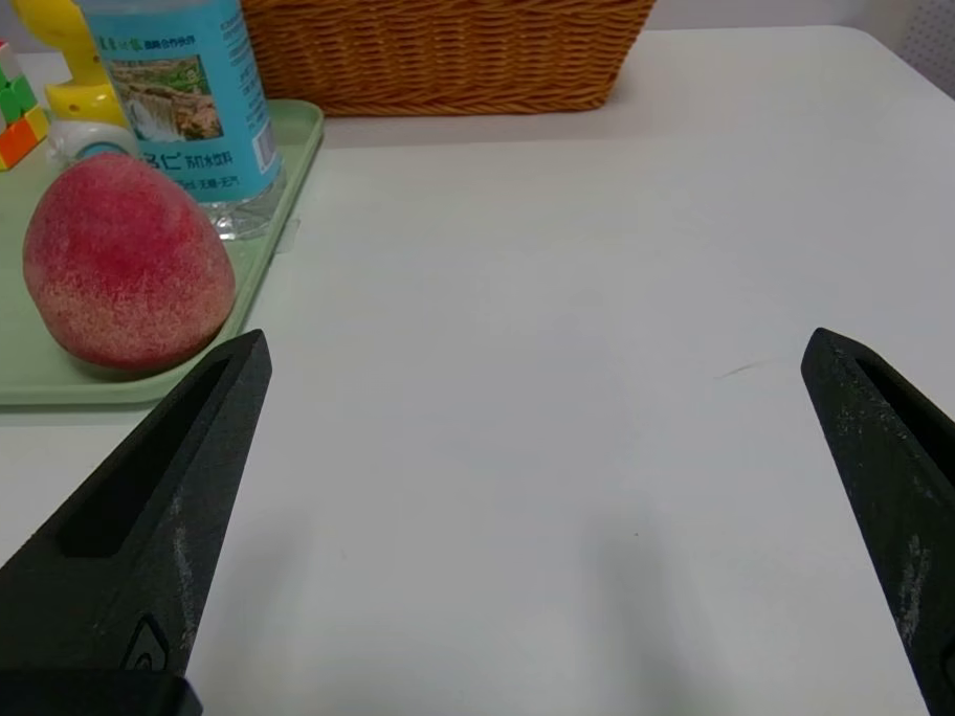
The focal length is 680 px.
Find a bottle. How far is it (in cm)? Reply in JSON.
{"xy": [174, 43], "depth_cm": 26.1}
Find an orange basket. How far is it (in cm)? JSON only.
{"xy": [360, 56], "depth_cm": 40.3}
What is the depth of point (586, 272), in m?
0.288
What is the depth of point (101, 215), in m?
0.219
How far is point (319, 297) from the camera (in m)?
0.278
